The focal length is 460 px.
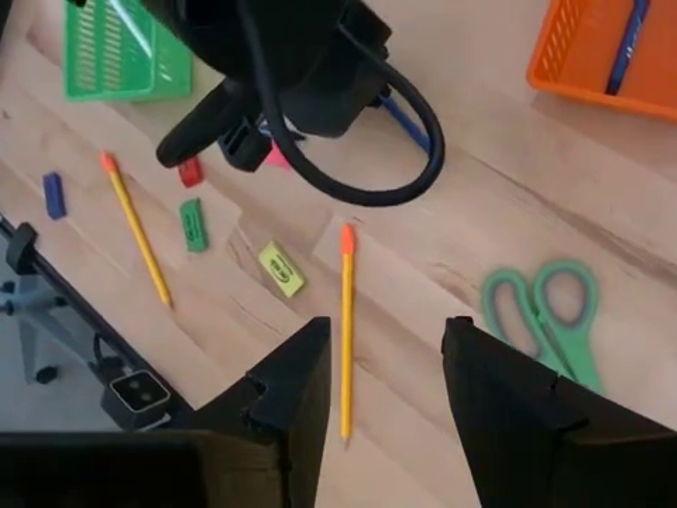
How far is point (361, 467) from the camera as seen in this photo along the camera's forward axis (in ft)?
1.223

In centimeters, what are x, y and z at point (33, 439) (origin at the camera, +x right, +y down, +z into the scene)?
(-2.3, 1.4, 3.5)

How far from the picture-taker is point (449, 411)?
0.341m

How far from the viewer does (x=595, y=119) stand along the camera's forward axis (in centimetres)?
29.5

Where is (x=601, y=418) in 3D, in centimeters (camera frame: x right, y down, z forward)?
(3.6, 2.2, 6.1)

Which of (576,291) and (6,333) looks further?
(6,333)

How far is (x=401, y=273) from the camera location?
0.354 metres

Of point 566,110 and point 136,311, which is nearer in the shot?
point 566,110

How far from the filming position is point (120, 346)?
19.12 inches

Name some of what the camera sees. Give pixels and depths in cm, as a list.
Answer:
- scissors (543, 318): 30.5 cm

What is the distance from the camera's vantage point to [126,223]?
477 mm

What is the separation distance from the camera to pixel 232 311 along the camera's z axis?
1.390ft

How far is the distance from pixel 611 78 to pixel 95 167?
0.483 meters

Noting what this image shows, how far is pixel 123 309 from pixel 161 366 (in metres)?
0.075

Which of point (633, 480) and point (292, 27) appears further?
point (292, 27)

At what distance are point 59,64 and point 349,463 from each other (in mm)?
519

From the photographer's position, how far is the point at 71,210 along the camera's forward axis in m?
0.513

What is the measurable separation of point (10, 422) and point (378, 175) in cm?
229.2
